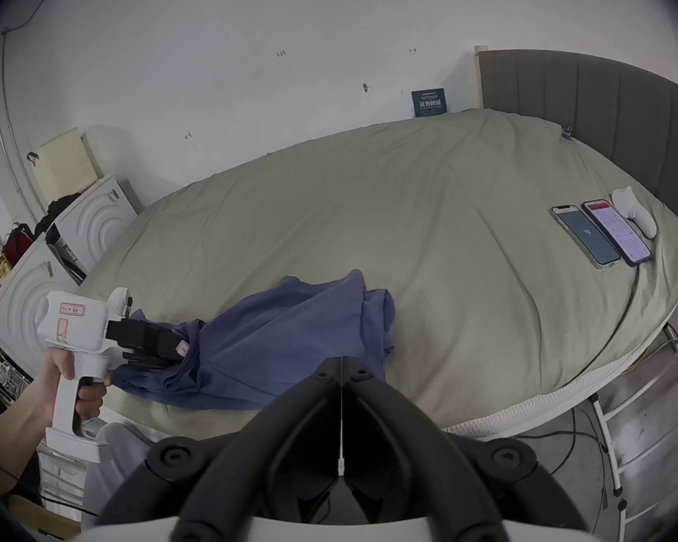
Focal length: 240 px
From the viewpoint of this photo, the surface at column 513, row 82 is 21.9 in away.
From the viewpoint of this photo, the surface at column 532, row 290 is 8.6 in away.
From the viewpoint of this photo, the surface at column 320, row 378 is 3.5 in away.
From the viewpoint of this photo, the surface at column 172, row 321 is 13.5 in away.
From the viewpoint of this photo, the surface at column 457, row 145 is 20.9 in away.
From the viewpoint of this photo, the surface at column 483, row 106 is 33.4 in away.
